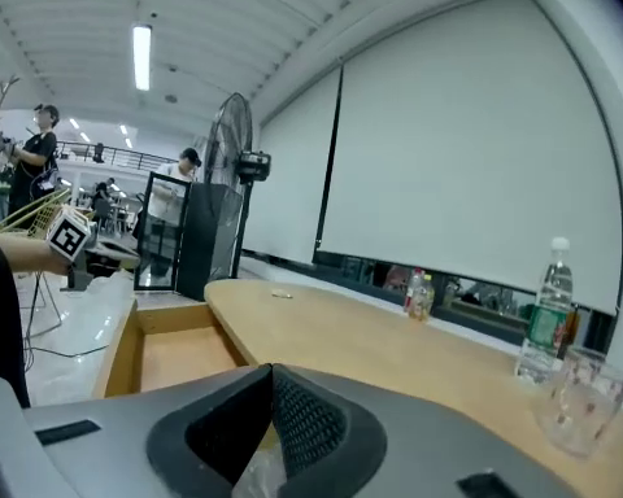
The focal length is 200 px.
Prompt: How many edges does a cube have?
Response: Twelve edges

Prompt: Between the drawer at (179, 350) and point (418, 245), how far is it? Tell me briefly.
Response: roughly 1.107 m

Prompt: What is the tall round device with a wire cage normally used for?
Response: Moving air to cool people

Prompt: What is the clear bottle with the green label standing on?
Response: It is standing on the wooden tabletop.

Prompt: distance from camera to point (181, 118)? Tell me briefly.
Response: The camera is 2.954 m from point (181, 118).

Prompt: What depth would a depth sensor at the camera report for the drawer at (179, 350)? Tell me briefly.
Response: Roughly 0.301 m from the viewpoint.

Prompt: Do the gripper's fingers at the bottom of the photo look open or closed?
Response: Their tips look closed together.

